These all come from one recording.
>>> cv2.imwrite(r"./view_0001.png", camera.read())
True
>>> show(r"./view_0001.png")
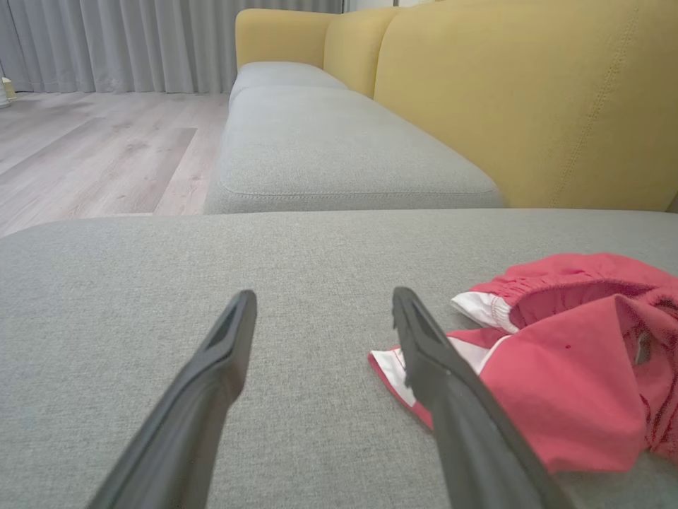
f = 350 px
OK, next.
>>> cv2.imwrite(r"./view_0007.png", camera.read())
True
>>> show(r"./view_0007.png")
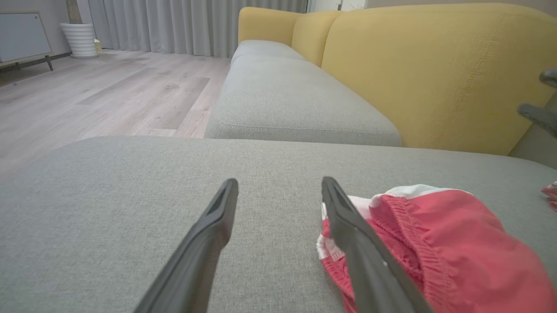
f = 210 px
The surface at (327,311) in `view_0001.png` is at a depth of 10.3 inches.
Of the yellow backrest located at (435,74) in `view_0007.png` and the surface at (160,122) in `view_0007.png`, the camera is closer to the yellow backrest located at (435,74) in `view_0007.png`.
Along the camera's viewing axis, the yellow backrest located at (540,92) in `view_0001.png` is 25.6 inches out.
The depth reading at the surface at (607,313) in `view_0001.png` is 7.0 inches.
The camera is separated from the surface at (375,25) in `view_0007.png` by 33.6 inches.
